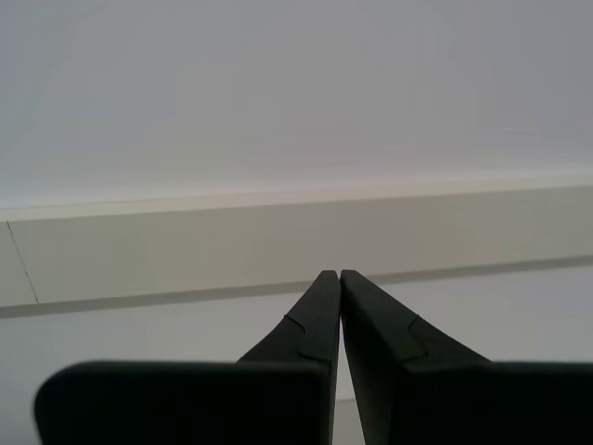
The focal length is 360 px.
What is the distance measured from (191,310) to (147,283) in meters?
0.080

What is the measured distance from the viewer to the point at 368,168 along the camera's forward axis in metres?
0.467

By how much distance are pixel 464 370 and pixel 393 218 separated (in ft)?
1.427

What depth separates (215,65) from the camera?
1.310 feet

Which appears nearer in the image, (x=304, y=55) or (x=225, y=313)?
(x=304, y=55)

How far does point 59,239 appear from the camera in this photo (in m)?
0.427

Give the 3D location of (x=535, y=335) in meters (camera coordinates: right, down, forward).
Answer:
(0.399, 0.189, 0.598)

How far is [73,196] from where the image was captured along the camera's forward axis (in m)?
0.441

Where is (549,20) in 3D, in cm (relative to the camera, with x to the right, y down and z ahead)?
(29.7, -23.8, 42.2)

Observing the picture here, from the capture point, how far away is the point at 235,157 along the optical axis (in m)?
0.443

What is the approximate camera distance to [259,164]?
450 millimetres

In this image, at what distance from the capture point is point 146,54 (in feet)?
1.272

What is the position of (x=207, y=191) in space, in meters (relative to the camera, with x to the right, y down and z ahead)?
(-0.112, -0.039, 0.457)

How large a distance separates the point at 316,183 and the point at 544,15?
1.083 feet

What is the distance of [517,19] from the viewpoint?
417 mm

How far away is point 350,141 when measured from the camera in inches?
17.73

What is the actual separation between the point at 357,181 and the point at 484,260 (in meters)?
0.214

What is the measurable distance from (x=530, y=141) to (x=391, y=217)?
21.6 cm

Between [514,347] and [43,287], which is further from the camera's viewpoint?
[514,347]

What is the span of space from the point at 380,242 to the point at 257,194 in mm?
171
